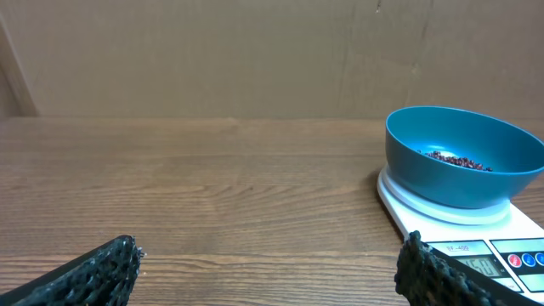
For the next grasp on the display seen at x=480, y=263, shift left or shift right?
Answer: The display seen at x=480, y=263? right.
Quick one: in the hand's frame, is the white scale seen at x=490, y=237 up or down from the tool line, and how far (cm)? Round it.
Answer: It's 14 centimetres down.
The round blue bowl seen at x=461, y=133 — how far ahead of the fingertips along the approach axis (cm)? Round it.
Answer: 29 centimetres or so.
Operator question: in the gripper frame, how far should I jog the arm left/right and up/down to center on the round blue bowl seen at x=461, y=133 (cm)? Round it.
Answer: Move 27 centimetres right and 7 centimetres down.
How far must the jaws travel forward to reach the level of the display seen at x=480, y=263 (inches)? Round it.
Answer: About 5 inches, forward only.
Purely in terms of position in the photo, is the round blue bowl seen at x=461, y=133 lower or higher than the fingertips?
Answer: The round blue bowl seen at x=461, y=133 is higher in the photo.
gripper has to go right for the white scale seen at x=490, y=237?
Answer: Yes.
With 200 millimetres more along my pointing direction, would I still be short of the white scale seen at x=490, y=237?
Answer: No.
